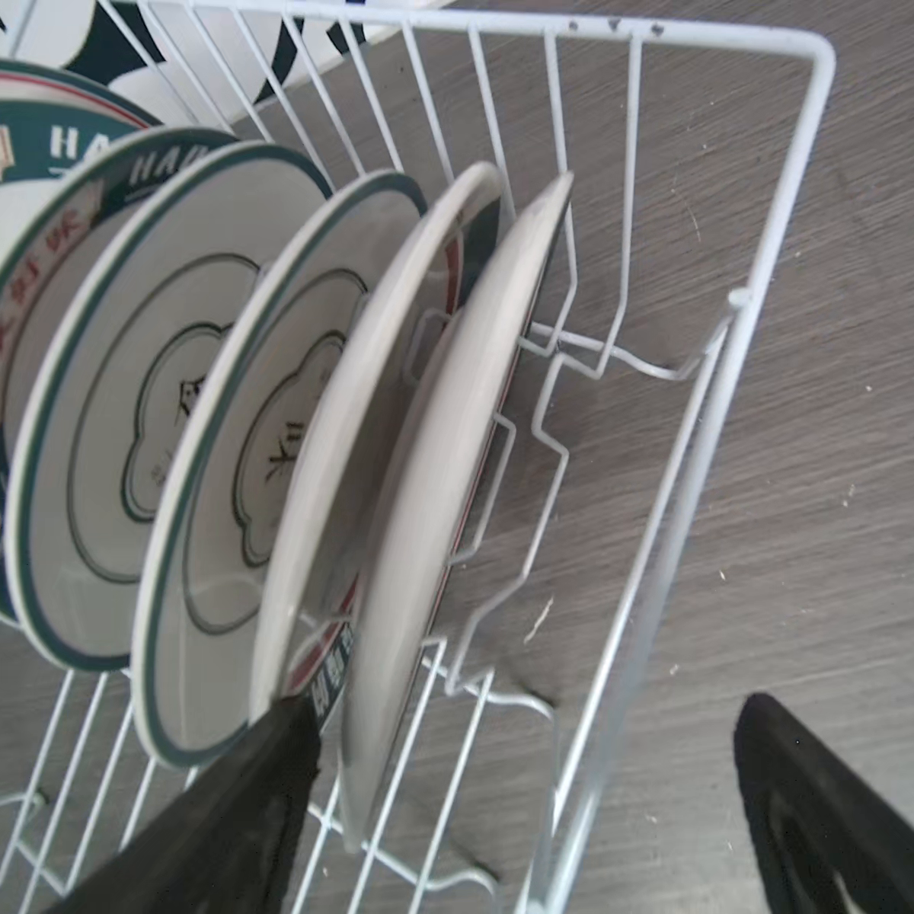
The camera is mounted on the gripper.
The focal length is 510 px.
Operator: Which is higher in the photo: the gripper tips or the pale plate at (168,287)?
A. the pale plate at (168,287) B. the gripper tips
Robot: A
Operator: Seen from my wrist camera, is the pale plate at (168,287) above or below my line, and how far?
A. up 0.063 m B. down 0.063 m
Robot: A
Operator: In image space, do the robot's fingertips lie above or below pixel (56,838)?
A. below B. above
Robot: B
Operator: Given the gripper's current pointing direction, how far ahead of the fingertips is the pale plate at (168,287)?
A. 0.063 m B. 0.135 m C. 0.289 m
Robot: A
